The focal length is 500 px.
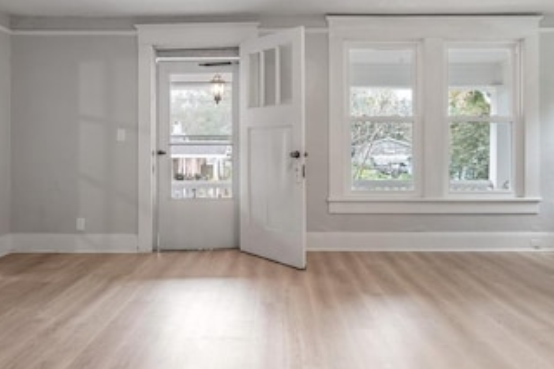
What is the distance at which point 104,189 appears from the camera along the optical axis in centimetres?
491

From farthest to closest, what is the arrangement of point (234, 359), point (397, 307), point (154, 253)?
point (154, 253), point (397, 307), point (234, 359)

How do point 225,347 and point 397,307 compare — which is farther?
point 397,307

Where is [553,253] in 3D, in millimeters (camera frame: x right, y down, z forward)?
(2635, 643, 4966)

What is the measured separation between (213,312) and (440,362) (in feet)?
4.44

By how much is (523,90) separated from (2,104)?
5.13 metres

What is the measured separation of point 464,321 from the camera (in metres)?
3.06

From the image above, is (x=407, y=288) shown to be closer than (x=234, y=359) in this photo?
No

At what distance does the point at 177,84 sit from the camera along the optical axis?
5039 millimetres

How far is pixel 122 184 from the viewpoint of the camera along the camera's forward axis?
16.1 feet

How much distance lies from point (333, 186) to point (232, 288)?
5.73 ft

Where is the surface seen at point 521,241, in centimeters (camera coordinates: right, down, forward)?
(241, 54, 510)

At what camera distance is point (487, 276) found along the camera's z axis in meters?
4.11

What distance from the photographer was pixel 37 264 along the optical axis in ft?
14.4

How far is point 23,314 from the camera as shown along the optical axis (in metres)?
3.08

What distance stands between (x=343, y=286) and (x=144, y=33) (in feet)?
9.99

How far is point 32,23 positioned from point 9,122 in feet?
3.33

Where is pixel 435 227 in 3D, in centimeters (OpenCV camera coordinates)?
(157, 41, 508)

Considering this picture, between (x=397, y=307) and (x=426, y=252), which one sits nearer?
(x=397, y=307)

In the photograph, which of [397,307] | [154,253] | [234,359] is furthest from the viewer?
[154,253]

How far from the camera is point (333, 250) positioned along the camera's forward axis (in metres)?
5.04

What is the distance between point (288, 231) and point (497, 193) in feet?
7.50

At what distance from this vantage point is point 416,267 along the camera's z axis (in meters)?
4.40
